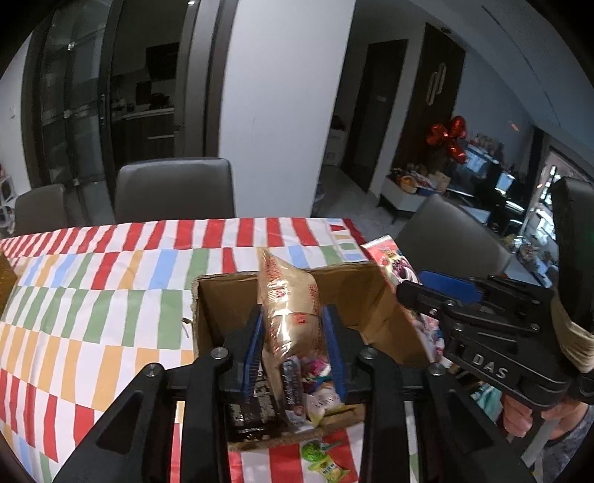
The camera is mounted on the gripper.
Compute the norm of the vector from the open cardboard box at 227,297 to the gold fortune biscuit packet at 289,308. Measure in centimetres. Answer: around 12.4 centimeters
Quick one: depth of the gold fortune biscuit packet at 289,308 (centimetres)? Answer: around 11.2 centimeters
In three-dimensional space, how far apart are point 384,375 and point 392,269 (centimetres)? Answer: around 11.4 centimeters
